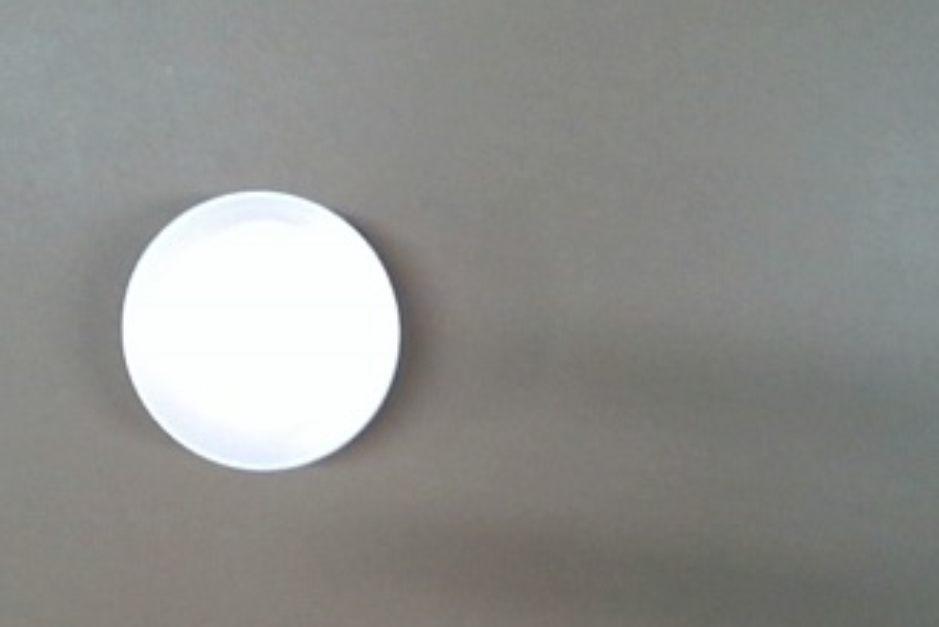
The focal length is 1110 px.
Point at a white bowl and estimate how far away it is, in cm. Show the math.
Pixel: (261, 330)
Endpoints: (121, 332), (402, 332)
Span in the image = 402 - 121 = 281 px
True span: about 12.3 cm
Distance = focal length * true span / span in the image = 1110 * 12.3 / 281 = 48.6 cm
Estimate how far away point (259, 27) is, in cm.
49.5
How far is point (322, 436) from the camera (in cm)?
49.6
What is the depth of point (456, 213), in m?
0.507
